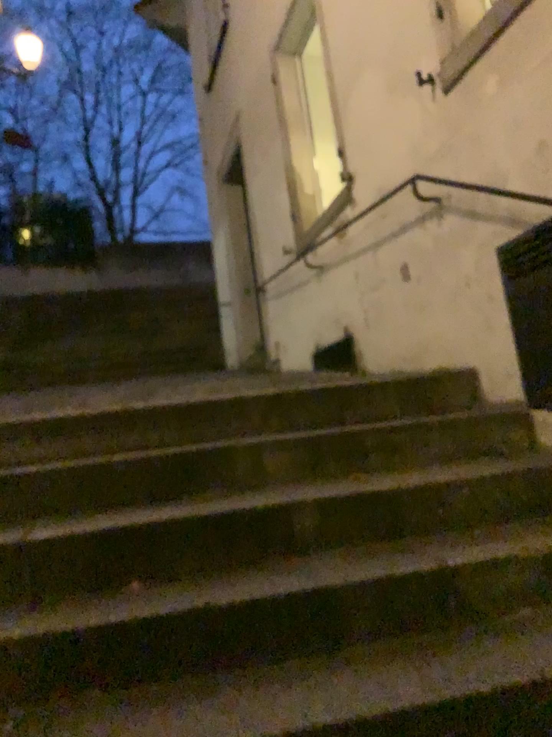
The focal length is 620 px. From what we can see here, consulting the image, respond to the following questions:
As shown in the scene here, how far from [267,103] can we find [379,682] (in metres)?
4.61

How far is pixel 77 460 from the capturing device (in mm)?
2121

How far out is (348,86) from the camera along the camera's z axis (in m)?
3.48

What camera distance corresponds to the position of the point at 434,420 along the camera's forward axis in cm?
230

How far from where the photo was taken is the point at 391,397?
2.48m

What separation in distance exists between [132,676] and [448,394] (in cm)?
165

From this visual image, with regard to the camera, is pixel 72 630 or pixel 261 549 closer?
pixel 72 630

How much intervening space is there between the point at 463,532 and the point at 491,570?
0.25 metres

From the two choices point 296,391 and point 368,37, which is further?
point 368,37

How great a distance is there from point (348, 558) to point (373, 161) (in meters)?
2.27

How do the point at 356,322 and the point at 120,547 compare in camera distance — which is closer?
the point at 120,547

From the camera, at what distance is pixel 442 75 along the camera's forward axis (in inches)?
102

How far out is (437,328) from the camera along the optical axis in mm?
2809

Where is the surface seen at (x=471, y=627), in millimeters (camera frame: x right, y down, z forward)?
(468, 634, 1476)

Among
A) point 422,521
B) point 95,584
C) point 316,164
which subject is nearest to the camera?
point 95,584

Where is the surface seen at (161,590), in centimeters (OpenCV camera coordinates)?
(-30, 60, 162)

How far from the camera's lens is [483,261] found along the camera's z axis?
2.41m

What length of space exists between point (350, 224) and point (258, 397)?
158 centimetres

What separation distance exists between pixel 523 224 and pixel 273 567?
1421mm

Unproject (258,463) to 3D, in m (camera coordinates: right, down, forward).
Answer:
(-0.05, 0.34, 2.07)

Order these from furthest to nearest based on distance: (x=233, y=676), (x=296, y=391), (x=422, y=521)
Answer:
1. (x=296, y=391)
2. (x=422, y=521)
3. (x=233, y=676)

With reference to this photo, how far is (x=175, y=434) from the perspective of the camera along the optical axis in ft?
7.37

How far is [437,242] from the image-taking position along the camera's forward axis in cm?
274
